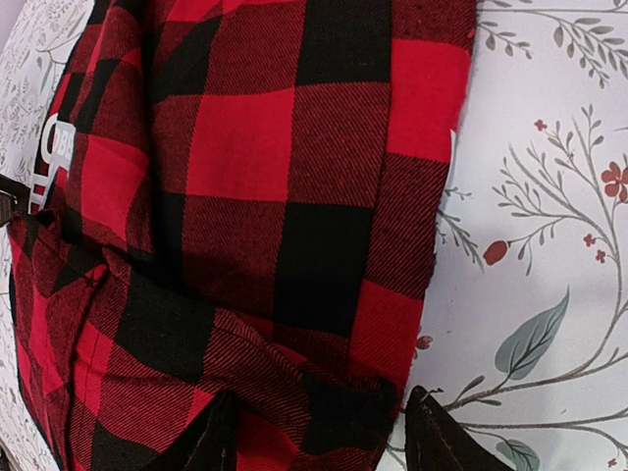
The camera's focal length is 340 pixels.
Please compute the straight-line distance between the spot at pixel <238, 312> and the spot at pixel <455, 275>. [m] 0.072 m.
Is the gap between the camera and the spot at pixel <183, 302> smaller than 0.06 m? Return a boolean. False
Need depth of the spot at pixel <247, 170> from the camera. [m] 0.109 m.
